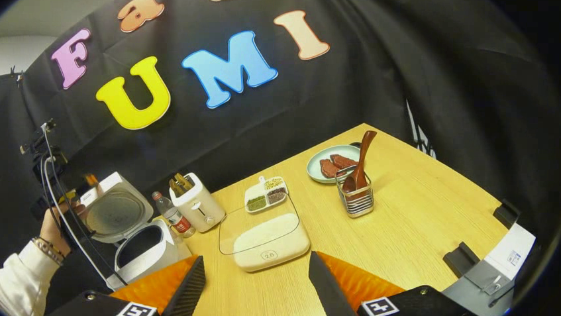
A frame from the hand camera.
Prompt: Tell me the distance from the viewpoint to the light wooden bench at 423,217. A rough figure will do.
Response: 40 cm.

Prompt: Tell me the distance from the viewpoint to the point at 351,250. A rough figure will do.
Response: 42 cm.

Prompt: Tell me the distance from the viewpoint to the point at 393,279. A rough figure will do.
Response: 31 cm.

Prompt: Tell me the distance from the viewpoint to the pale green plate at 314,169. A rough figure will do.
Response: 76 cm.

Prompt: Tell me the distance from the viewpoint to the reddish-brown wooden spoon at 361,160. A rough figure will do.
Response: 49 cm.

